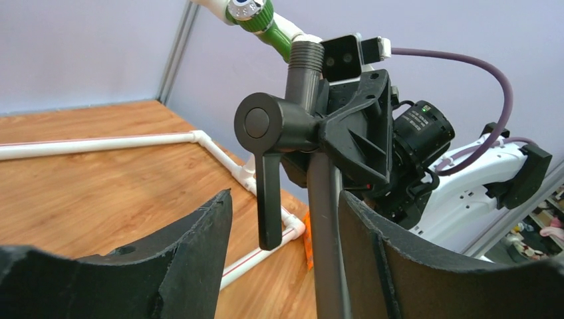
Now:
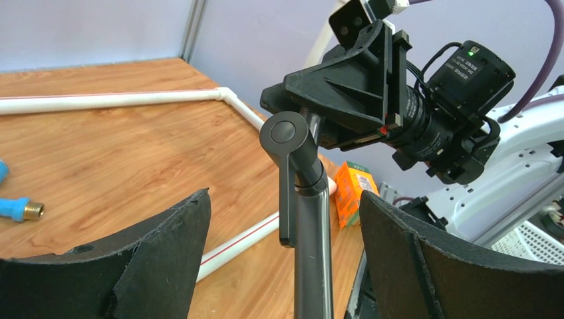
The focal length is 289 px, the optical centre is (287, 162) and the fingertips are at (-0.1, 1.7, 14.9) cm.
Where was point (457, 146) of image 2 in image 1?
[402, 191]
